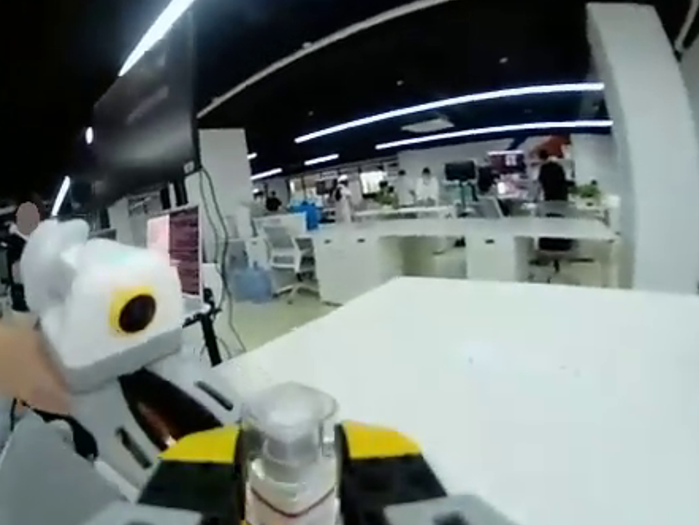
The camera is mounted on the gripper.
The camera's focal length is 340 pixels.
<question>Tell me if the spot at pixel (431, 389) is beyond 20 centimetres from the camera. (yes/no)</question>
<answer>yes</answer>
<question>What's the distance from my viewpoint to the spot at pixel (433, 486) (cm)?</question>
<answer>6.4 centimetres</answer>
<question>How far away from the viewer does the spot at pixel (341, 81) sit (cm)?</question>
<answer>380.4 centimetres</answer>
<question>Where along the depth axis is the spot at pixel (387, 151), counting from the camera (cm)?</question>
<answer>550.5 centimetres</answer>
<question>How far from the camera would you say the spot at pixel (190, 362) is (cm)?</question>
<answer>17.1 centimetres</answer>
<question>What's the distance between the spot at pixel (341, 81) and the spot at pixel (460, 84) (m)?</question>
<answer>1.645 metres</answer>
